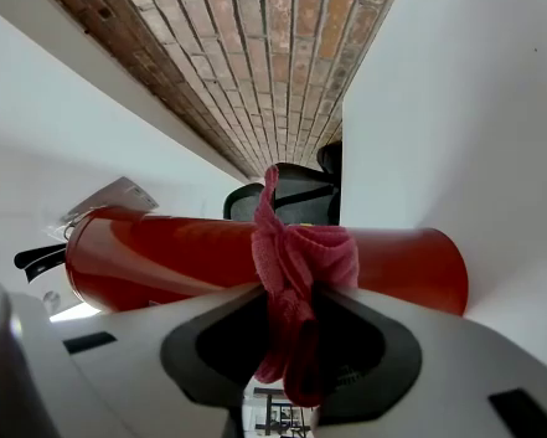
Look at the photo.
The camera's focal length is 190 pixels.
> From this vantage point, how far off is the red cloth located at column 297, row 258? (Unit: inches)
Looks like 4.0 inches.
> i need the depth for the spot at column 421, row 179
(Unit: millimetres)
192 millimetres, roughly.
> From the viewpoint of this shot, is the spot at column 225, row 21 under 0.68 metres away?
Yes
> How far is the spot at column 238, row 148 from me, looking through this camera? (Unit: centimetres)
127.0 centimetres.
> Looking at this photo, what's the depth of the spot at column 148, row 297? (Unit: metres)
Roughly 0.145 metres from the viewpoint.
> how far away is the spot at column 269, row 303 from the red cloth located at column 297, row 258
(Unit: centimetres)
I'd say 3.0 centimetres.
